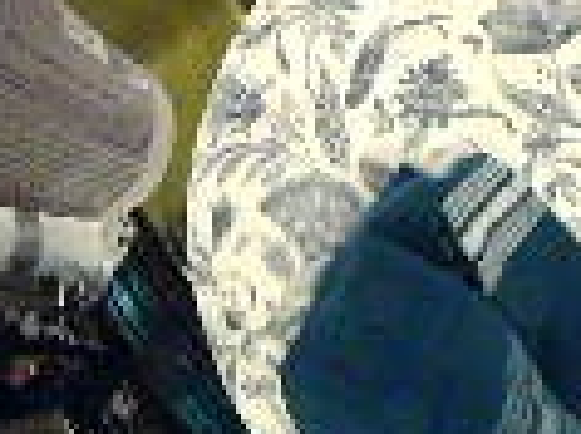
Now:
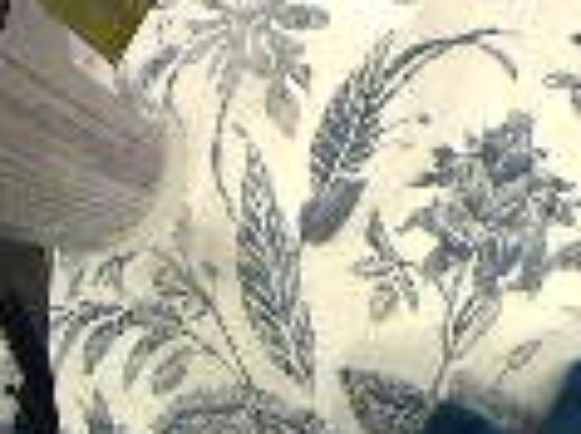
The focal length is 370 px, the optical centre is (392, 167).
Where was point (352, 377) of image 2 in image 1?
[364, 162]
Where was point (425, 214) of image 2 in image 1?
[399, 95]
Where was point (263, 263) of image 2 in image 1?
[327, 116]
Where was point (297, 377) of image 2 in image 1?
[340, 164]
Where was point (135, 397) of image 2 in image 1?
[249, 190]
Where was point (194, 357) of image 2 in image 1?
[289, 161]
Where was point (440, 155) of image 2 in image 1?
[408, 71]
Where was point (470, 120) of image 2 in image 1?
[422, 56]
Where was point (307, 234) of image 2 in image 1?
[348, 103]
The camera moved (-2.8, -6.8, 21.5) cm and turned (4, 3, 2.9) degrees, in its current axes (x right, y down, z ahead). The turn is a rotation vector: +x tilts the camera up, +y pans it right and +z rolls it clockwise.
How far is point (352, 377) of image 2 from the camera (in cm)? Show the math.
Match in image 1: (364, 162)
Lens distortion: too large to triangulate
Estimated depth ≈ 14.7 cm
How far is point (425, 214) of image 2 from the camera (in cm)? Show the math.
Match in image 1: (399, 95)
Lens distortion: small
Without the rotation = (399, 95) rotated by (-4, -3, -2.9) degrees = (377, 122)
Disparity in y = 122 − 214 = -92 px
Pixels from centre = 122 − 167 = -45 px
Depth = (focal length × move down − pixels from centre × move ahead) / disparity = (370 × (-6.8) − (-45) × 21.5) / (-92) = (-2516 − (-967.5)) / (-92) = -1548.5 / (-92) = 16.8 cm
